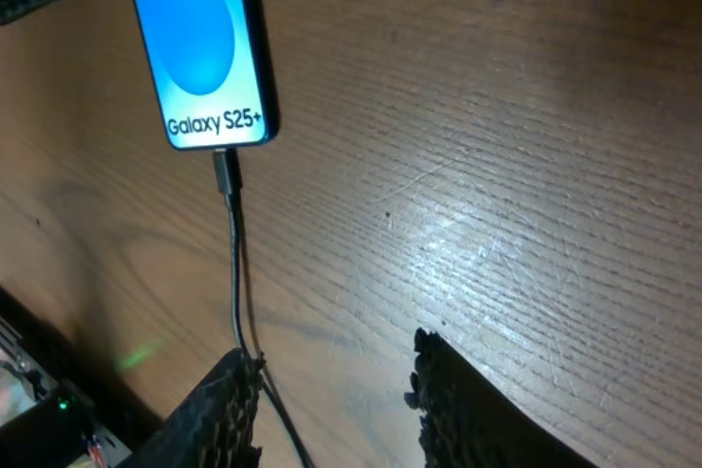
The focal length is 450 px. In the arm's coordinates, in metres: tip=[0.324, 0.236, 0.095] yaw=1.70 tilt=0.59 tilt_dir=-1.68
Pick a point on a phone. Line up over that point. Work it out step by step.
Phone: pixel (200, 4)
Spot straight below the gripper: (465, 239)
Error right in the picture ≈ -0.125 m
Error up in the picture ≈ 0.094 m
Picture right, in the arm's axes = (cos(yaw), sin(yaw)) = (cos(1.70), sin(1.70)) = (-0.129, 0.992)
Picture up, in the arm's axes = (-sin(yaw), cos(yaw)) = (-0.992, -0.129)
Move = error right × picture right + error up × picture up = -0.125 × (-0.129, 0.992) + 0.094 × (-0.992, -0.129) = (-0.077, -0.136) m
Goal = tip + move = (0.324, 0.236) + (-0.077, -0.136) = (0.247, 0.100) m
Distance to move = √((-0.077)² + (-0.136)²) = 0.156 m
Lined up already (within 0.02 m)? 0.156 ≥ 0.02, so no
